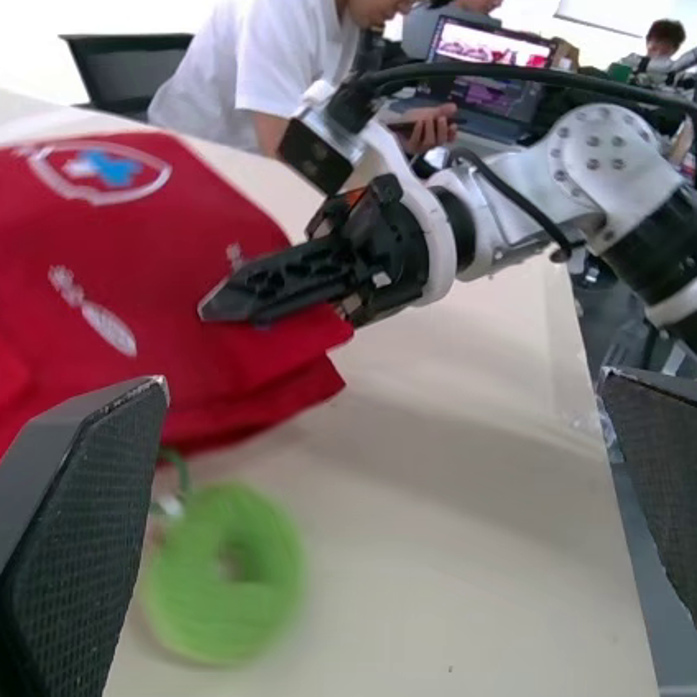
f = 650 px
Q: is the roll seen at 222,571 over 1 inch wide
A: yes
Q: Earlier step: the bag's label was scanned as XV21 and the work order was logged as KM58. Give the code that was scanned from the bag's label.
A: XV21
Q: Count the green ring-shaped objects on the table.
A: One
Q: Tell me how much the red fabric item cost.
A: The photo can't show what the red fabric item cost.
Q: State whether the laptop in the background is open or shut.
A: Open
